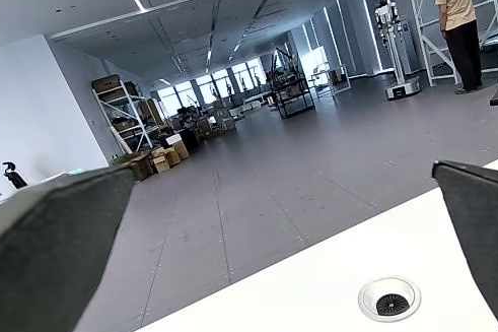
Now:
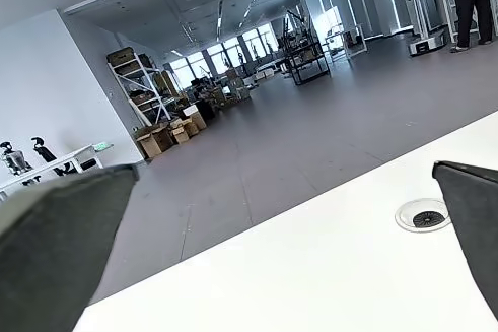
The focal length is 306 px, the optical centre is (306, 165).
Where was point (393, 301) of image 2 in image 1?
out of view
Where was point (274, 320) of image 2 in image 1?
out of view
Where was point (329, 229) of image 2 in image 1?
[290, 307]
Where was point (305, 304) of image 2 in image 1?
out of view
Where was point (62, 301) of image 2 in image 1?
on the gripper
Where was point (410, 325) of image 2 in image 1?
out of view
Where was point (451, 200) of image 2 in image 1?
on the gripper
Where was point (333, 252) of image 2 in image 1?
out of view
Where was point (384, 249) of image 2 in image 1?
out of view
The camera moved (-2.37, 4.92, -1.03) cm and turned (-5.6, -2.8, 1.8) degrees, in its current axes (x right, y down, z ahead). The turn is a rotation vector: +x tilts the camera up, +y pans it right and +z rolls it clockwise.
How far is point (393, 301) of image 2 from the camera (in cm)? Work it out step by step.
Match in image 1: out of view, so can't triangulate
Estimated depth ≈ 26.1 cm
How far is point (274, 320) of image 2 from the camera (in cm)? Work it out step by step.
Match in image 1: out of view, so can't triangulate
Estimated depth ≈ 29.0 cm
